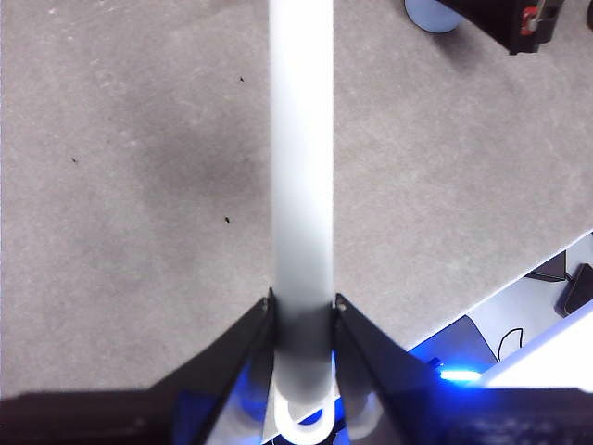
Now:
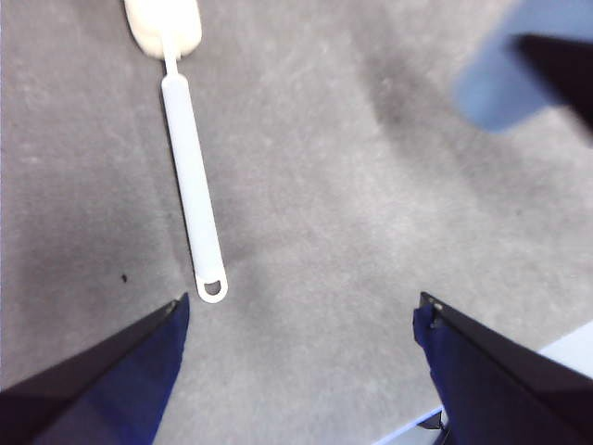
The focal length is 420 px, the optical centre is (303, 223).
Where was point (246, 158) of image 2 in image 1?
hidden
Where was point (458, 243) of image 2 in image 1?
[533, 108]
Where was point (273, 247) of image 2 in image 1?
[341, 164]
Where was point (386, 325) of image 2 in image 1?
[462, 209]
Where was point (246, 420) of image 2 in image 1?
hidden
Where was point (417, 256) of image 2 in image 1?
[487, 134]
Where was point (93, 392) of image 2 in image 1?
on the gripper
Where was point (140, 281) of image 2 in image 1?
[239, 219]
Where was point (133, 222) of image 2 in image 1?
[221, 172]
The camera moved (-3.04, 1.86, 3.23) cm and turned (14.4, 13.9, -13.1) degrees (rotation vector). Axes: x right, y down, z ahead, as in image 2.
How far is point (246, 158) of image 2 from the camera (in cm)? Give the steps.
Match in image 1: hidden, so can't triangulate
Depth ≈ 33.3 cm
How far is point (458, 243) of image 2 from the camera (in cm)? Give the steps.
Match in image 1: (533, 108)
Lens distortion: small
With the camera's turn undone = (533, 108) rotated by (-14.4, -13.9, 13.1) degrees = (417, 259)
Disparity in x = 417 − 458 = -41 px
Pixels from centre = 417 − 303 = 114 px
Depth = (focal length × move right − pixels from centre × move ahead) / disparity = (420 × (-3.04) − 114 × 3.23) / (-41) = (-1276.8 − 368.22) / (-41) = -1645.02 / (-41) = 40.1 cm
